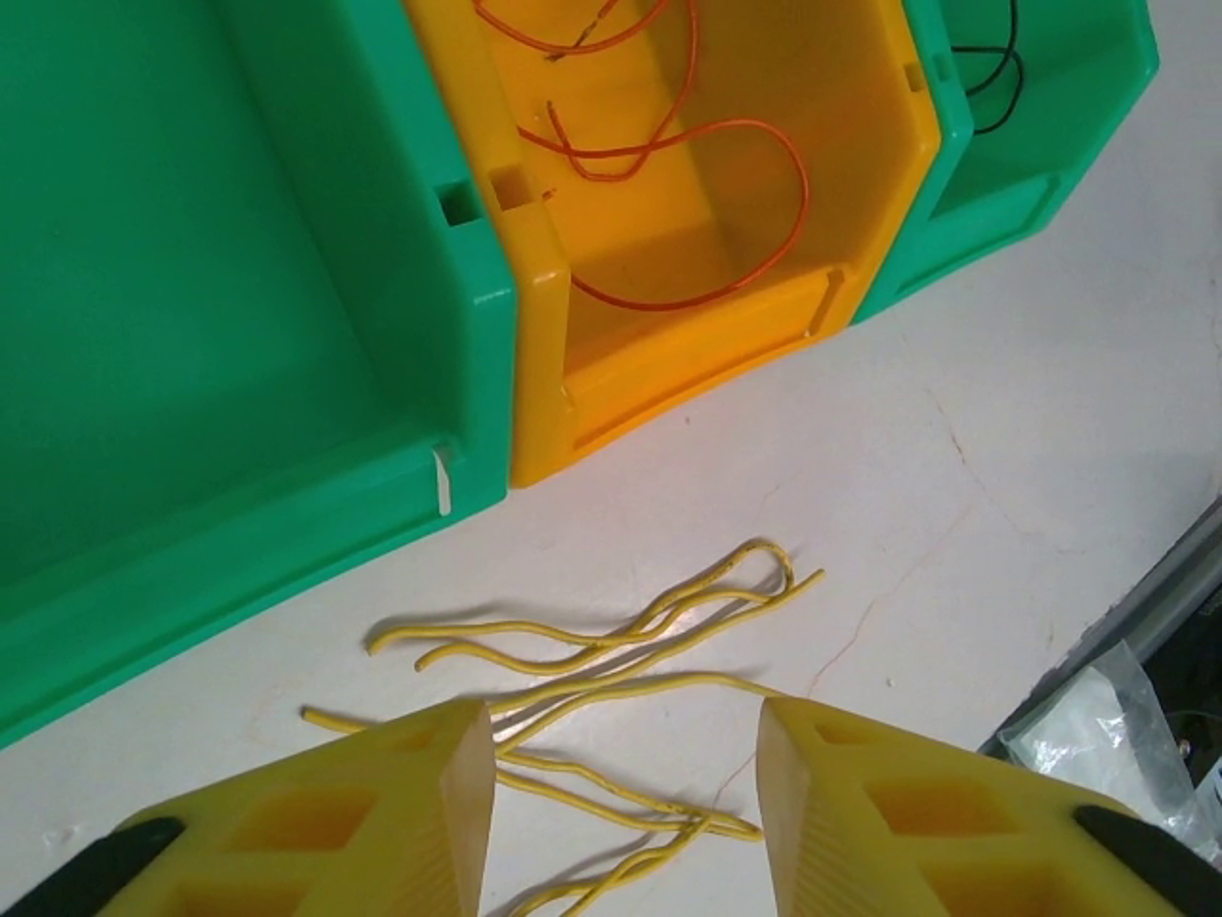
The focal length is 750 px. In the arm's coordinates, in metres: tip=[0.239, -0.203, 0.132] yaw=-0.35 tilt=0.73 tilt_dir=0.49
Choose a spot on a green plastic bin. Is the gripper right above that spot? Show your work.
Green plastic bin: pixel (256, 287)
Where the gripper would land: (396, 622)
Error right in the picture ≈ -0.034 m
Error up in the picture ≈ 0.082 m
Picture right, in the arm's axes = (cos(yaw), sin(yaw)) = (cos(-0.35), sin(-0.35)) = (0.939, -0.343)
Picture up, in the arm's axes = (-sin(yaw), cos(yaw)) = (0.343, 0.939)
Move = error right * picture right + error up * picture up = -0.034 * (0.939, -0.343) + 0.082 * (0.343, 0.939) = (-0.004, 0.089) m
New position = tip + move = (0.239, -0.203) + (-0.004, 0.089) = (0.235, -0.114) m
Length of the move = sqrt((-0.004)^2 + 0.089^2) = 0.089 m
Lined up (within 0.02 m)? 0.089 >= 0.02, so no
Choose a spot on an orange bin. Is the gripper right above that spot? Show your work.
Orange bin: pixel (825, 71)
Where the gripper would land: (396, 622)
Error right in the picture ≈ 0.089 m
Error up in the picture ≈ 0.138 m
Picture right, in the arm's axes = (cos(yaw), sin(yaw)) = (cos(-0.35), sin(-0.35)) = (0.939, -0.343)
Picture up, in the arm's axes = (-sin(yaw), cos(yaw)) = (0.343, 0.939)
Move = error right * picture right + error up * picture up = 0.089 * (0.939, -0.343) + 0.138 * (0.343, 0.939) = (0.131, 0.099) m
New position = tip + move = (0.239, -0.203) + (0.131, 0.099) = (0.370, -0.104) m
Length of the move = sqrt(0.131^2 + 0.099^2) = 0.164 m
Lined up (within 0.02 m)? 0.164 >= 0.02, so no
